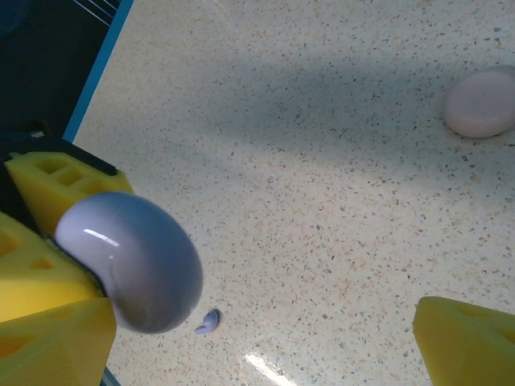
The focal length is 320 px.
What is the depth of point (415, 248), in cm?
23.3
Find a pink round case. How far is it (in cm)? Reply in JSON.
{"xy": [481, 102], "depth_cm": 21.6}
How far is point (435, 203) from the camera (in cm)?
23.4
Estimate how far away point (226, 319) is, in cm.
30.7
